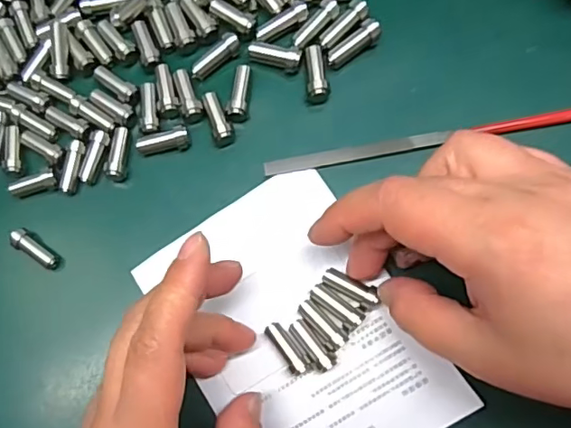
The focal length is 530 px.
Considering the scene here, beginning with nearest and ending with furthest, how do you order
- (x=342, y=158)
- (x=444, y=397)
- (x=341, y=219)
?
(x=341, y=219) < (x=444, y=397) < (x=342, y=158)

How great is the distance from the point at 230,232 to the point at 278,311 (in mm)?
46

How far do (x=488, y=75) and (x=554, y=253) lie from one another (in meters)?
0.132

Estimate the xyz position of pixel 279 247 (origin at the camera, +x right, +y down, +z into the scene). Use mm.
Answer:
(-4, 18, 260)

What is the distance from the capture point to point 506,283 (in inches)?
7.13

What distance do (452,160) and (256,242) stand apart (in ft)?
0.303

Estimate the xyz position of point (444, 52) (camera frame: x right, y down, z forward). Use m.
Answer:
(0.073, -0.075, 0.288)

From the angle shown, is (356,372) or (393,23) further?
(393,23)

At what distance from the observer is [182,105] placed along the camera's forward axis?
269mm

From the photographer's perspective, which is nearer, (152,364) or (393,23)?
(152,364)

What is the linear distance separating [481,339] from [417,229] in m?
0.047

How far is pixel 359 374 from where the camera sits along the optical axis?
0.245 metres

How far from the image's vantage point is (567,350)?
0.582 feet

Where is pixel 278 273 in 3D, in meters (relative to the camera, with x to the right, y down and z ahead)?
(-0.005, 0.029, 0.256)

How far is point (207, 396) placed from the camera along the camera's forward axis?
9.47 inches

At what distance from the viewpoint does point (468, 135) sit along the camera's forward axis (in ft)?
0.724

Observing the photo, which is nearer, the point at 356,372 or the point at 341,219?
the point at 341,219

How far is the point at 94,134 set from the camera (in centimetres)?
26.8

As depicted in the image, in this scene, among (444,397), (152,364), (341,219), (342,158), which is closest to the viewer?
(152,364)

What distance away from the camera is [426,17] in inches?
11.49

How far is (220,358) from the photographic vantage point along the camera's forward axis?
0.779 ft

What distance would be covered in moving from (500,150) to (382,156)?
66 millimetres

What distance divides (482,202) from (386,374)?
0.096 m
